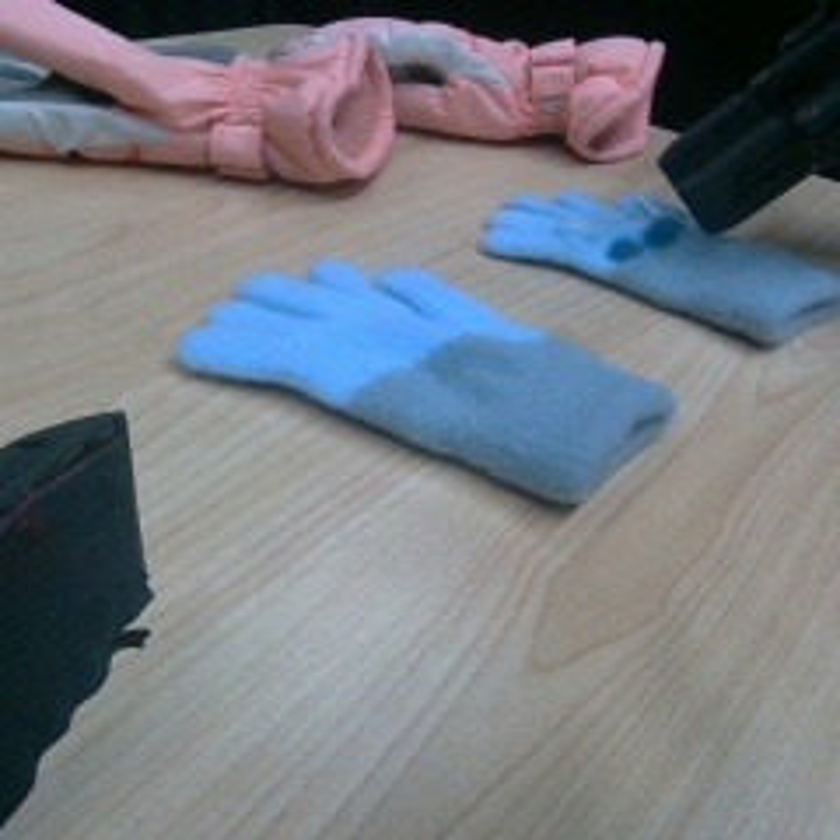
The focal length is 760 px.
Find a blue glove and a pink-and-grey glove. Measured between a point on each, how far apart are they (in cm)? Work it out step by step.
Blue glove: pixel (386, 344), depth ≈ 21.8 cm
Pink-and-grey glove: pixel (481, 89), depth ≈ 38.2 cm
Offset in the image plane ≈ 15.0 cm
Depth offset = 38.2 - 21.8 = 16.4 cm
Total distance = sqrt(offset in the image plane^2 + depth offset^2) = sqrt(15.0^2 + 16.4^2) = 22.2 cm
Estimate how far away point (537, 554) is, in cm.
17.5
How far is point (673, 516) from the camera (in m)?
0.190
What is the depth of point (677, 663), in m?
0.155
